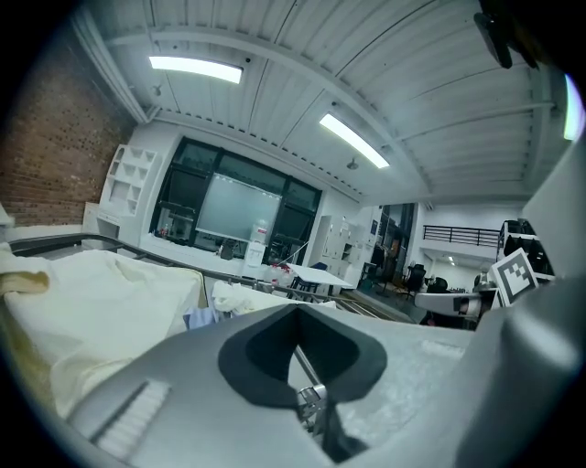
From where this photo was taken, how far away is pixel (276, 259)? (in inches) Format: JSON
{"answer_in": 126.1}
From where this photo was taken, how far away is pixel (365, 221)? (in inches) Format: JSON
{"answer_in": 149.5}
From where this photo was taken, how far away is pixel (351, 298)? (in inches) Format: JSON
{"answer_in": 110.0}
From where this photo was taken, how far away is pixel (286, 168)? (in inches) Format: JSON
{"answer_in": 112.6}
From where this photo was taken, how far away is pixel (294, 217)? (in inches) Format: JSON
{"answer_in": 130.7}
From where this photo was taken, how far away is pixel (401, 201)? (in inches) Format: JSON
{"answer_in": 99.3}
